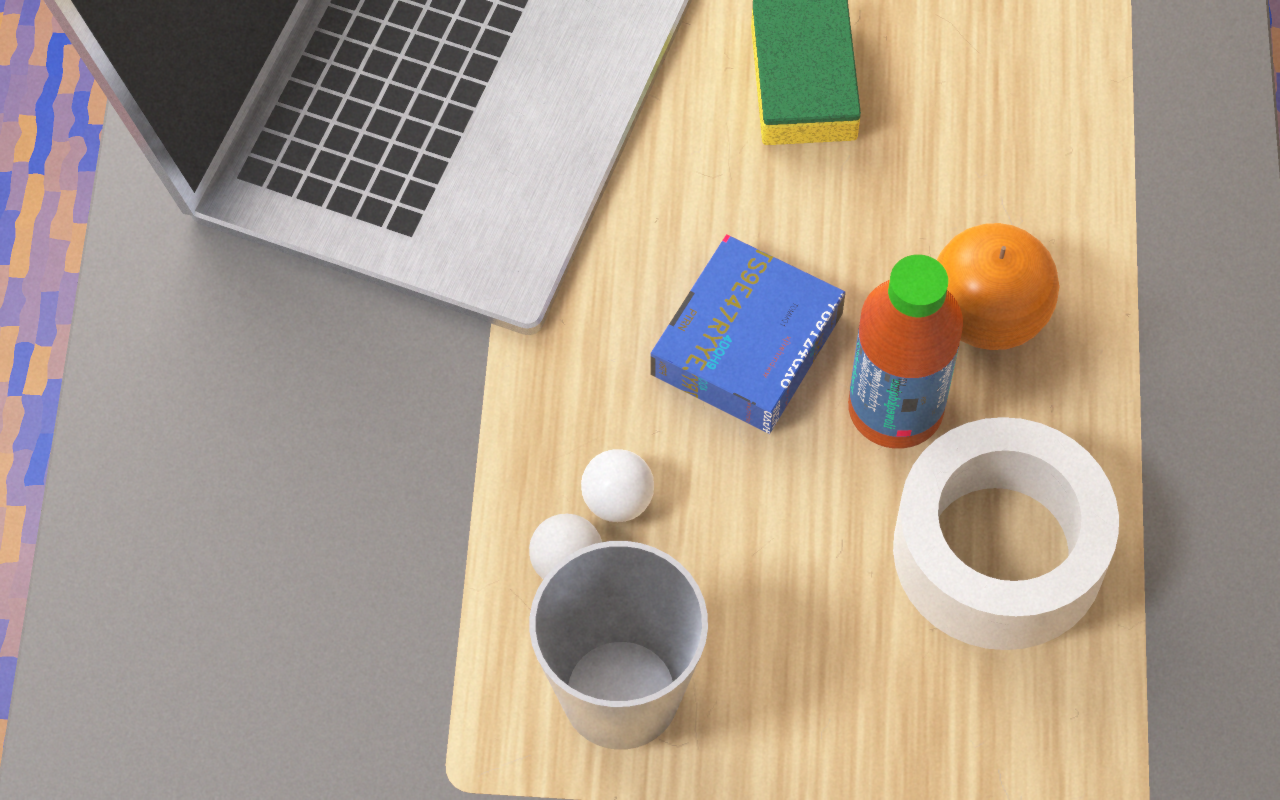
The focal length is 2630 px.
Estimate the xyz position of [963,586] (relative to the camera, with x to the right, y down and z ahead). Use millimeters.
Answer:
(169, 98, 1378)

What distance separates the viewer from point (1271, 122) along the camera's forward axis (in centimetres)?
156.4

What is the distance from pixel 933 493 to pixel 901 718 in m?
0.121

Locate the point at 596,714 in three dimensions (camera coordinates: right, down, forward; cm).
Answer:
(-2.2, 15.7, 131.5)

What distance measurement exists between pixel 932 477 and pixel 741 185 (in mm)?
238

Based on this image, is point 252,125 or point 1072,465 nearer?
point 1072,465

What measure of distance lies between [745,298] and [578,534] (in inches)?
6.93

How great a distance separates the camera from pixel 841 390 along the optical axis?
148.4cm

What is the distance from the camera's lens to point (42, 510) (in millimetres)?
1454

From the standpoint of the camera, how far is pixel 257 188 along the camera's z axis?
5.026 feet

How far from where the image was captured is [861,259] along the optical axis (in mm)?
1522

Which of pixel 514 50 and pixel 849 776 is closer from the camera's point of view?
pixel 849 776

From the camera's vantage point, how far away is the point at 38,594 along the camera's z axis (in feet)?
4.693

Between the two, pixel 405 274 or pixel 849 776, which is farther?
pixel 405 274

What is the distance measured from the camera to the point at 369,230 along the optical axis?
4.983 ft

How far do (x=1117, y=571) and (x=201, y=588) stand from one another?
49.9 cm

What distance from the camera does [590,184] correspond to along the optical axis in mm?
1532

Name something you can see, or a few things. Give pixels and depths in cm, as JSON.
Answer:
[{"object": "ball", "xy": [617, 485], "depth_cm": 141.6}]
